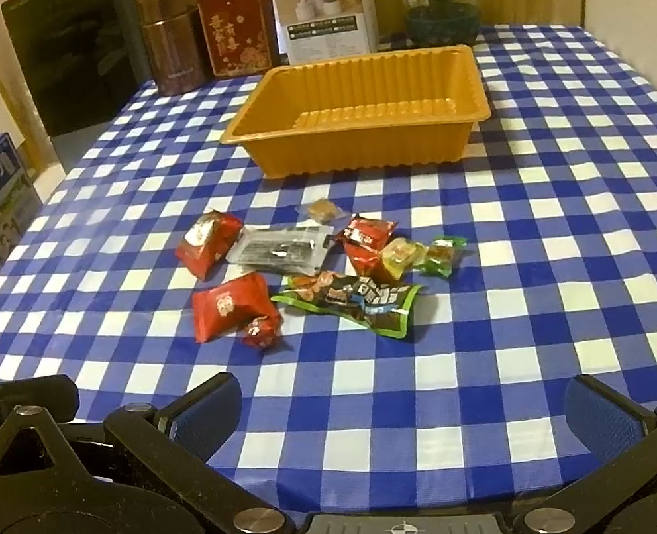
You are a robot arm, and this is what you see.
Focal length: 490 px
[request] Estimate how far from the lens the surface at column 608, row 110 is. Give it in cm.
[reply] 53.4 centimetres.
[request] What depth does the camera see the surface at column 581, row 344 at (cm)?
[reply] 30.5 centimetres.
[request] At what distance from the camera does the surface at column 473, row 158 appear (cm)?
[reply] 50.2 centimetres.
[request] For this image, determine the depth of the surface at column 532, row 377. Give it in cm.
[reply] 29.6 centimetres.
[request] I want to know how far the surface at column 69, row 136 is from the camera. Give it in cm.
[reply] 111.1 centimetres.
